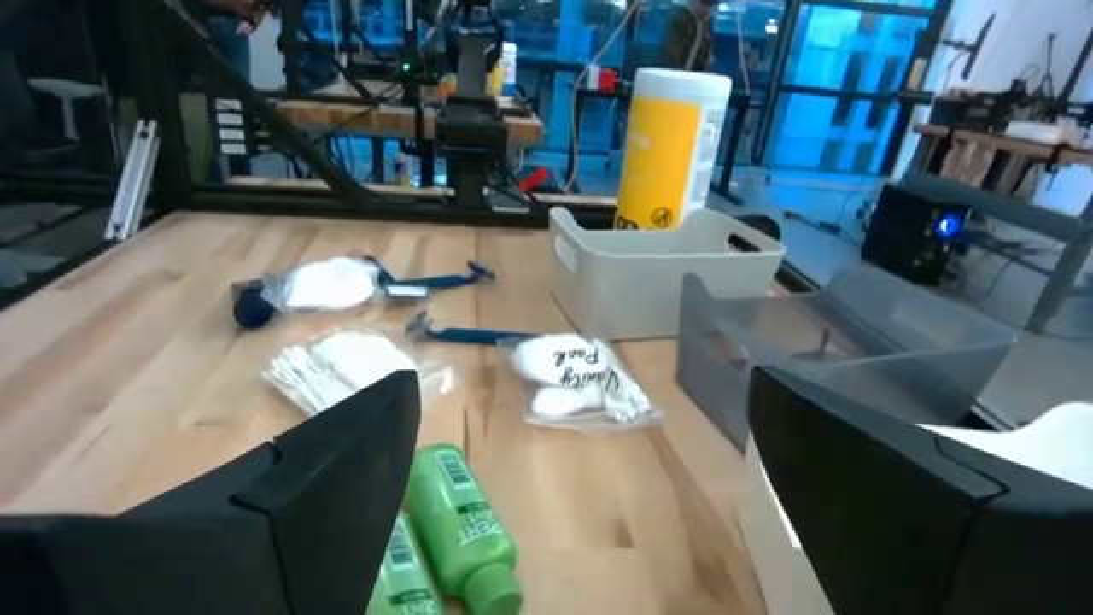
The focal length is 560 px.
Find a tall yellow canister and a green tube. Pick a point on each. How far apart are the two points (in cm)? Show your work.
Tall yellow canister: at (680, 99), depth ~ 59.3 cm
Green tube: at (468, 545), depth ~ 24.6 cm
Offset in the image plane ~ 37.1 cm
Depth offset = 59.3 - 24.6 = 34.7 cm
Total distance = sqrt(offset in the image plane**2 + depth offset**2) = sqrt(37.1**2 + 34.7**2) = 50.8 cm
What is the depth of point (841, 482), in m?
0.080
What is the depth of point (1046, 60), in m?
3.443
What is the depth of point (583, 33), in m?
4.502
